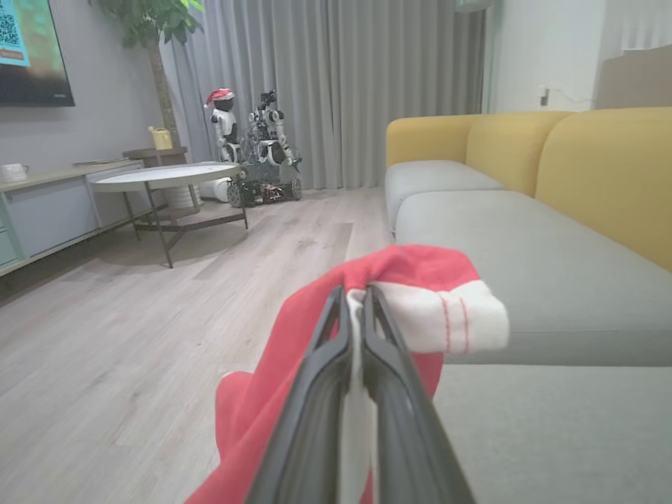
Question: Which is nearer to us in this shot, the point at <363, 165> or the point at <310, 218>?
Answer: the point at <310, 218>

Question: What is the depth value of the grey seat cushion at <571, 280>? Report lengths in cm.
Answer: 64 centimetres

Question: Tell me how far it is between the point at <61, 141> and the red garment at <416, 269>. Report lengths in cm.
Answer: 286 centimetres

Question: Tell me which of the red garment at <416, 269> and the wooden floor at <117, 336> is more distant from the lens.
Answer: the wooden floor

